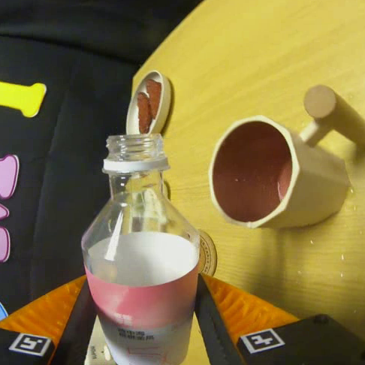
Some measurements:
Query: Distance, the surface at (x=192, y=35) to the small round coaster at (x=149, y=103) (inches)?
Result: ~9.5 in
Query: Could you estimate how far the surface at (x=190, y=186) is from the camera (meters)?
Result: ~0.443 m
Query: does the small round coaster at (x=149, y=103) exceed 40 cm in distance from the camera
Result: Yes
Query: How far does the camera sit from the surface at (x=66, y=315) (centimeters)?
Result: ~8.7 cm
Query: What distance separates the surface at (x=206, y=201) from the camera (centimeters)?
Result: ~39.9 cm
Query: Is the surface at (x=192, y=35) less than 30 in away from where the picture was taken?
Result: Yes
